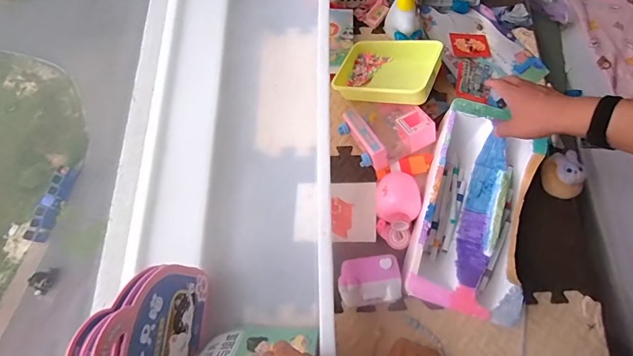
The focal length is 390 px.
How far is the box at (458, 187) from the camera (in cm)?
65.1
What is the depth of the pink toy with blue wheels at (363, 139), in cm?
71.5
